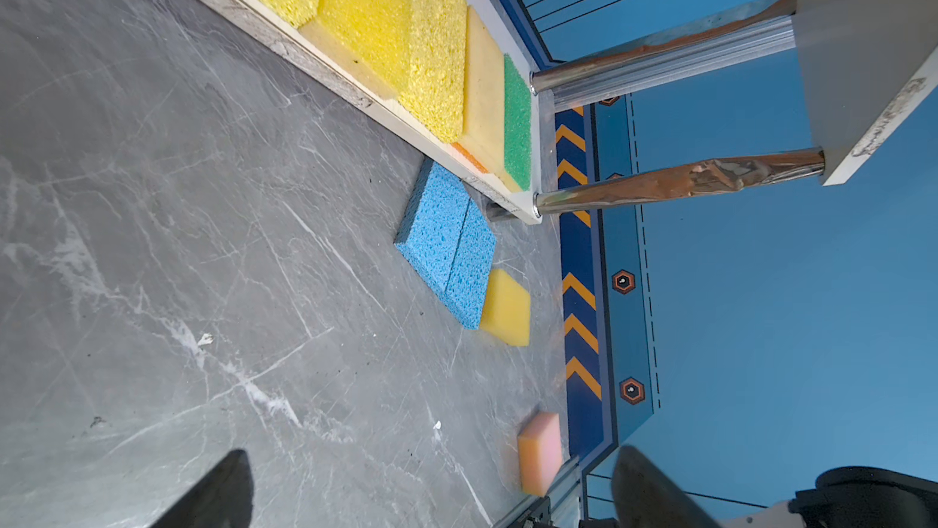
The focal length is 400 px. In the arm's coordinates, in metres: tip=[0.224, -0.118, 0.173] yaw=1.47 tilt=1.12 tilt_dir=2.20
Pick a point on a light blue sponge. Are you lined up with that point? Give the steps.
Light blue sponge: pixel (466, 287)
Where the gripper would land if lowered straight down: (119, 402)
Error right in the picture: about 0.301 m
Error up in the picture: about 0.068 m
Picture right, in the arm's axes = (cos(yaw), sin(yaw)) = (cos(1.47), sin(1.47)) = (0.101, 0.995)
Picture up, in the arm's axes = (-sin(yaw), cos(yaw)) = (-0.995, 0.101)
Move = error right * picture right + error up * picture up = 0.301 * (0.101, 0.995) + 0.068 * (-0.995, 0.101) = (-0.037, 0.306) m
New position = tip + move = (0.224, -0.118) + (-0.037, 0.306) = (0.187, 0.188) m
Distance to move = sqrt((-0.037)^2 + 0.306^2) = 0.308 m
Lined up (within 0.02 m)? 0.308 >= 0.02, so no
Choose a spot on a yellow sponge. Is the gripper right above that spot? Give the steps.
Yellow sponge: pixel (506, 314)
Where the gripper would land if lowered straight down: (119, 402)
Error right in the picture: about 0.389 m
Error up in the picture: about 0.041 m
Picture right, in the arm's axes = (cos(yaw), sin(yaw)) = (cos(1.47), sin(1.47)) = (0.101, 0.995)
Picture up, in the arm's axes = (-sin(yaw), cos(yaw)) = (-0.995, 0.101)
Move = error right * picture right + error up * picture up = 0.389 * (0.101, 0.995) + 0.041 * (-0.995, 0.101) = (-0.002, 0.391) m
New position = tip + move = (0.224, -0.118) + (-0.002, 0.391) = (0.222, 0.273) m
Distance to move = sqrt((-0.002)^2 + 0.391^2) = 0.391 m
Lined up (within 0.02 m)? 0.391 >= 0.02, so no
